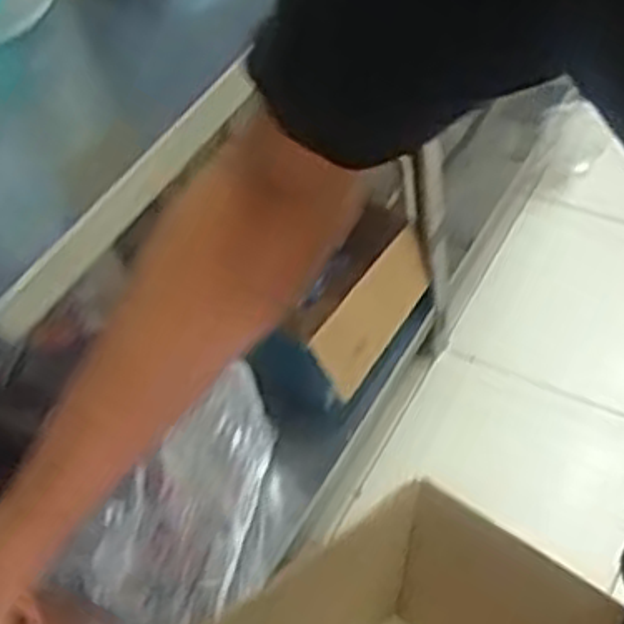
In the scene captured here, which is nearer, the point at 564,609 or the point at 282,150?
the point at 282,150

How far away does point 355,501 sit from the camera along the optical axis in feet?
4.764

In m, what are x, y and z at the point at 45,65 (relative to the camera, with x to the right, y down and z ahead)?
(-0.235, -0.219, 0.874)

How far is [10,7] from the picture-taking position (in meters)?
0.835

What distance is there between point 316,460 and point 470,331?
374 mm

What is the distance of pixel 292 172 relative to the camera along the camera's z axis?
43.6 centimetres

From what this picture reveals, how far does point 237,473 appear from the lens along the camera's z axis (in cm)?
120.7

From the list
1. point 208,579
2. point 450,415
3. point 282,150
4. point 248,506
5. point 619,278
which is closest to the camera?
point 282,150

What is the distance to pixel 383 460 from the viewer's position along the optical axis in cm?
147.3

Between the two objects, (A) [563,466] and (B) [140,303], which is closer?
(B) [140,303]

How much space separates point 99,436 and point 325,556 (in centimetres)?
76.5

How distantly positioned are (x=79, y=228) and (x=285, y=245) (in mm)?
304

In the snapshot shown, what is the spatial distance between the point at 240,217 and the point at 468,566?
1015mm

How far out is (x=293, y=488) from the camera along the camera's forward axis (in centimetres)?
135.1

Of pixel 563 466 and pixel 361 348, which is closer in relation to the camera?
pixel 361 348

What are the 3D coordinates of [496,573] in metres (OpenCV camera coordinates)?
(0.256, 0.361, 1.334)

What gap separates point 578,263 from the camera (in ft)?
5.552

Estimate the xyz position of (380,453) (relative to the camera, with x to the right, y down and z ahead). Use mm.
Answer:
(105, 213, 1466)

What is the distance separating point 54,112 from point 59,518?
1.655 feet

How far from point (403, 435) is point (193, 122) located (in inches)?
33.18

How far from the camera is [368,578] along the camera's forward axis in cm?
122.0

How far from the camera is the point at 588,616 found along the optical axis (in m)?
1.306

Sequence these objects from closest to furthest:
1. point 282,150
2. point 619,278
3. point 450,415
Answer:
point 282,150 < point 450,415 < point 619,278
